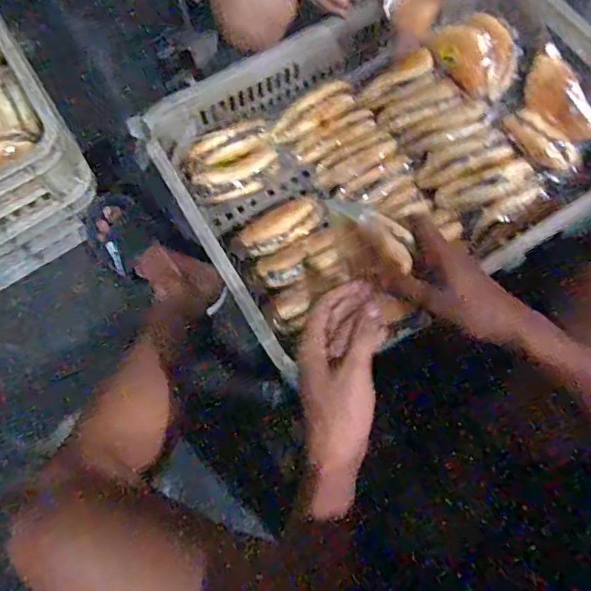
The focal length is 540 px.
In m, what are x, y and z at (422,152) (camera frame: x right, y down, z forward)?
(0.186, -0.211, 0.772)

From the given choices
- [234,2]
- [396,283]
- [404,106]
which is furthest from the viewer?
[404,106]

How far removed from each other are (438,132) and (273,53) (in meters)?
0.268

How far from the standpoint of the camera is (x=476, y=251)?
73.6 centimetres

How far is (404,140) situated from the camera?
2.548ft

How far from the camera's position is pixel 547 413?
1.479 ft

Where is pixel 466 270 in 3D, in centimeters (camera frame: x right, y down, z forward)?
(15.0, -2.3, 48.0)

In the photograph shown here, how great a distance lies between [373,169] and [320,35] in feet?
0.695

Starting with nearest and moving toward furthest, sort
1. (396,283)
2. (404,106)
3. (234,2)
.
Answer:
(396,283) < (234,2) < (404,106)

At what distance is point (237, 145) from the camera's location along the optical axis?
2.566ft

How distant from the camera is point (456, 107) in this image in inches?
30.37

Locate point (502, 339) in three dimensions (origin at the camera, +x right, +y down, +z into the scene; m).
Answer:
(0.173, 0.035, 0.463)

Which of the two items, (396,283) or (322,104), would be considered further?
(322,104)

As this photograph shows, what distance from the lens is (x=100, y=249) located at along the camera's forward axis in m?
0.892

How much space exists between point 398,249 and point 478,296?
0.081 meters

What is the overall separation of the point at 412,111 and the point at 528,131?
167 millimetres

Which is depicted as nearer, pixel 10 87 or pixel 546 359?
pixel 546 359

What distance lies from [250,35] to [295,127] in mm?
150

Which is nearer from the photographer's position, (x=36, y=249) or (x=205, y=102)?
(x=205, y=102)

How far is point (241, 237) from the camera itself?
759 millimetres

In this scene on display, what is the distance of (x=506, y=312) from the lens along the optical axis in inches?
18.28

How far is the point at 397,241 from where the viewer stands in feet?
1.647

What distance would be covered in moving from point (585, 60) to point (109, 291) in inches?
32.58
